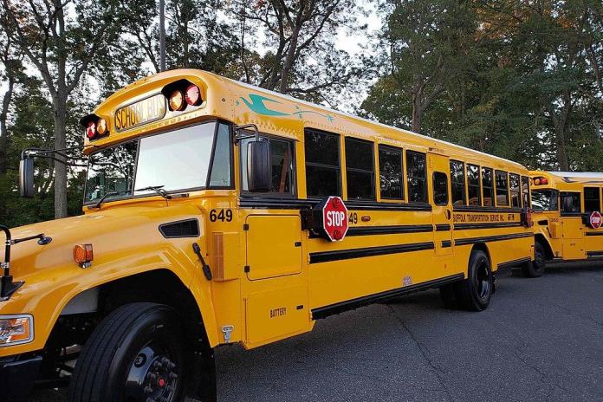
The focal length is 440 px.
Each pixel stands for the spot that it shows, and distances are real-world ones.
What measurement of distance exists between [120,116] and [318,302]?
2454 millimetres

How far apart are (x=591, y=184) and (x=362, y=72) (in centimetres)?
999

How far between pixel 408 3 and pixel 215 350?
615 inches

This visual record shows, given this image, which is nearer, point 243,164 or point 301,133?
point 243,164

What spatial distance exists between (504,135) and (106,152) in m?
20.1

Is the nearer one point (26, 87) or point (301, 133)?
point (301, 133)

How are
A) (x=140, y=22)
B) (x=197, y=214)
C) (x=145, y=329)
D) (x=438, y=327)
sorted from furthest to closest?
(x=140, y=22)
(x=438, y=327)
(x=197, y=214)
(x=145, y=329)

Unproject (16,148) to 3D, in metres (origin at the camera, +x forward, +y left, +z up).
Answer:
(24.97, 16.11, 2.97)

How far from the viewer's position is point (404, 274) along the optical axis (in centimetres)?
534

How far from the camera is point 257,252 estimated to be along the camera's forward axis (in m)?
3.48

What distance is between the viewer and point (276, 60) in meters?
17.1

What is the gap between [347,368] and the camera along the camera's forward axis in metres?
4.42

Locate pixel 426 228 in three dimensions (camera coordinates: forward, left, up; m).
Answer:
(5.81, -1.65, -0.36)

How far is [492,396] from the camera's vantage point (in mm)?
3729

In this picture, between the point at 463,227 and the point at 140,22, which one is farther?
the point at 140,22

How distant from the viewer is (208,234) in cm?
323

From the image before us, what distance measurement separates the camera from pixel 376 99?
21.6 metres

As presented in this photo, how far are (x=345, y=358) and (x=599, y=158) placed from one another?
2056 cm

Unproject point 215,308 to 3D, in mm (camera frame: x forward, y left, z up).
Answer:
(3213, 628, -786)

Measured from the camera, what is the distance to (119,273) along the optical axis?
262 centimetres

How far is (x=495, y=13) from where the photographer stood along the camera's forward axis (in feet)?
68.4

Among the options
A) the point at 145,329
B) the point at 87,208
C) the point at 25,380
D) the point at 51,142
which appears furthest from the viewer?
the point at 51,142

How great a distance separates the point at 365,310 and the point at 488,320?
1849mm
